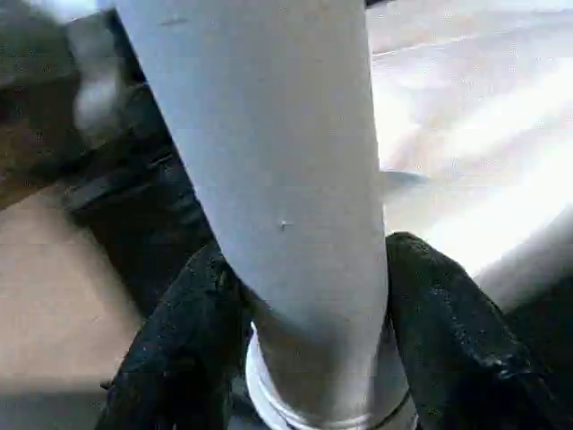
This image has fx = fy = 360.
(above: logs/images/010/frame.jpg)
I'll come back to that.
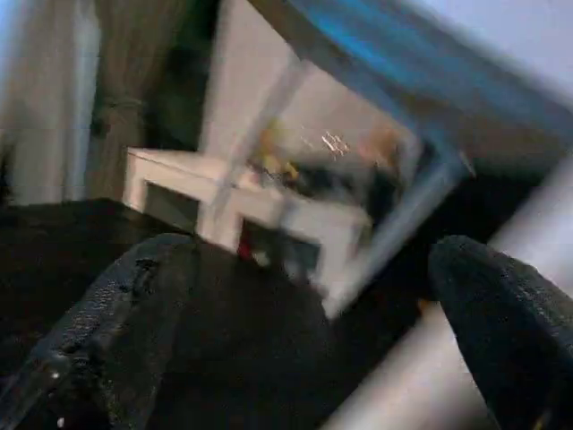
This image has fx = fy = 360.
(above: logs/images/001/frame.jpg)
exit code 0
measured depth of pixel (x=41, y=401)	5.2 cm
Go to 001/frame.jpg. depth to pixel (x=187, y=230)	95.5 cm
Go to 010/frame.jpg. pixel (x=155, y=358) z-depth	6.3 cm
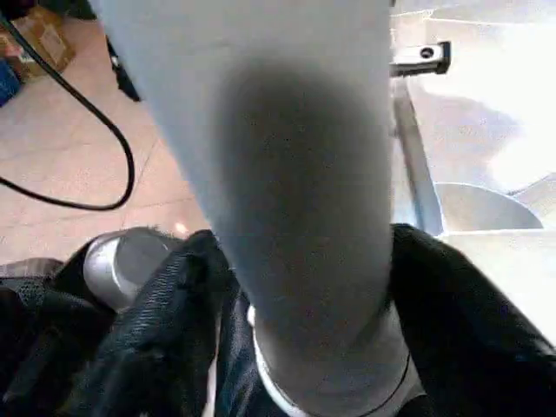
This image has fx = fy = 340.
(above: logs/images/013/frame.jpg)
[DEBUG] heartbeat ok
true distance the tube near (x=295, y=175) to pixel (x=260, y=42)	2.2 cm
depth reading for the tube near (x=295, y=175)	6.0 cm
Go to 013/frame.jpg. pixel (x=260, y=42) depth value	4.9 cm
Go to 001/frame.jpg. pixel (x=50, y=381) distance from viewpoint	5.3 cm
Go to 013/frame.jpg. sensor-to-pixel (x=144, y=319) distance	6.9 cm
